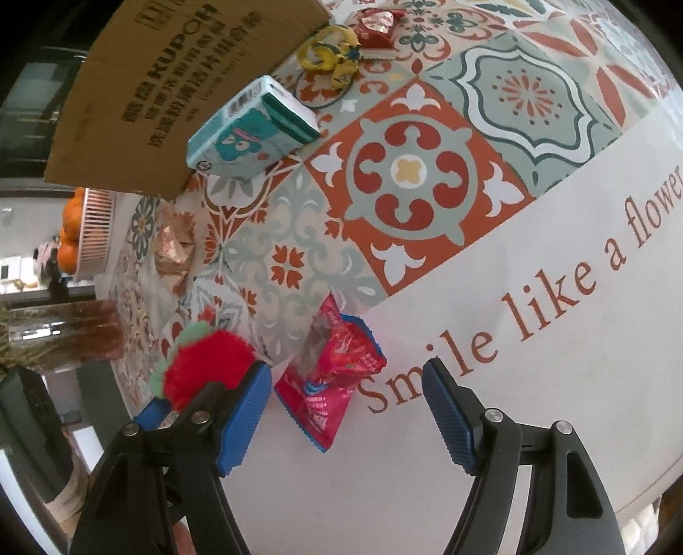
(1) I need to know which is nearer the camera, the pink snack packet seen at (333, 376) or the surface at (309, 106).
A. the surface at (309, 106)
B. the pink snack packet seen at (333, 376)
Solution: B
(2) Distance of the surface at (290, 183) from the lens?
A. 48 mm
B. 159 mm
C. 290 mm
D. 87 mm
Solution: B
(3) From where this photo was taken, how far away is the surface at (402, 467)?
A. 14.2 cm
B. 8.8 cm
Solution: A
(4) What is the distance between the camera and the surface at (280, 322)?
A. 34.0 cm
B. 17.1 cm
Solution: B
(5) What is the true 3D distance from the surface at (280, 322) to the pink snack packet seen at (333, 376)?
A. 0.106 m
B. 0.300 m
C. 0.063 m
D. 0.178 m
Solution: C
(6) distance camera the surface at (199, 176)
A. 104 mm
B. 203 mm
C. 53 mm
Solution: B
